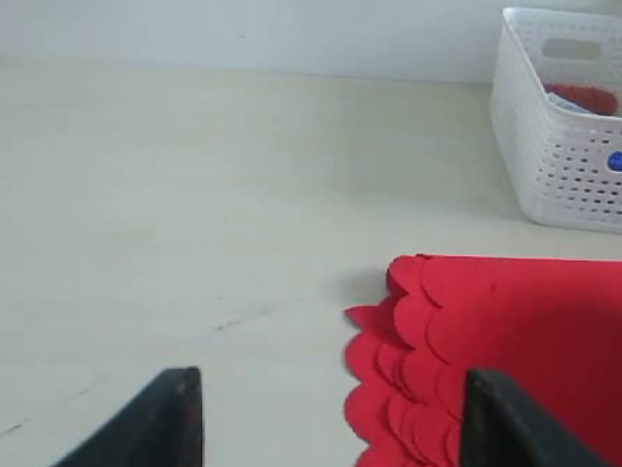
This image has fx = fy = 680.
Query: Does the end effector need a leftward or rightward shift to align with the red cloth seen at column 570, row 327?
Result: From what I can see, right.
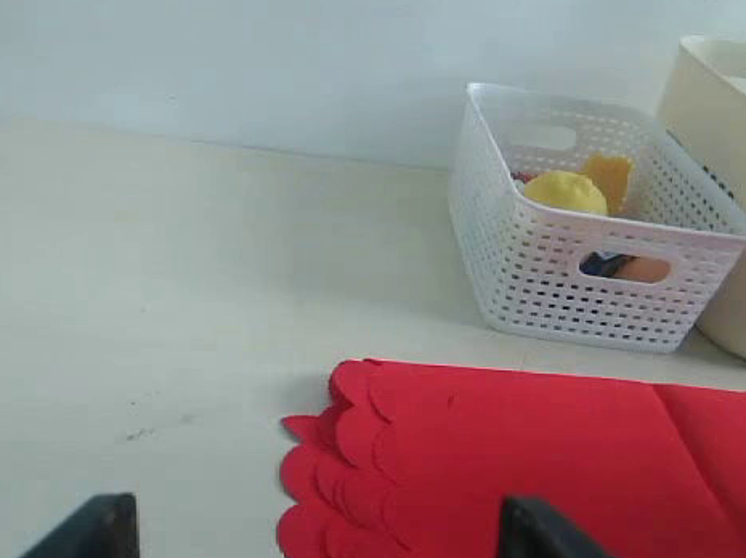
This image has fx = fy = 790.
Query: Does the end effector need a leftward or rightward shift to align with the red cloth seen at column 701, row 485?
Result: From what I can see, right.
